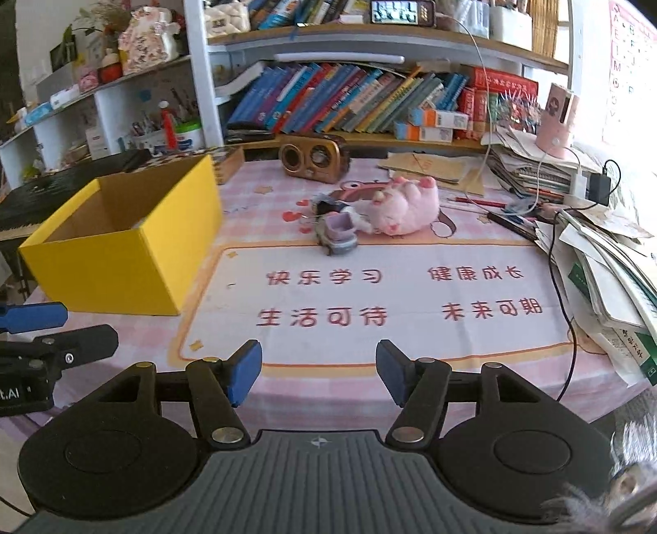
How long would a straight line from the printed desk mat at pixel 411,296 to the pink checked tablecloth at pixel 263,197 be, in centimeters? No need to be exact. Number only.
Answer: 34
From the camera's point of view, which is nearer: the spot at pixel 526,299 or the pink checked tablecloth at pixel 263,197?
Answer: spot at pixel 526,299
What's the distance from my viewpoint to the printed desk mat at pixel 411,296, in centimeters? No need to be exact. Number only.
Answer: 33
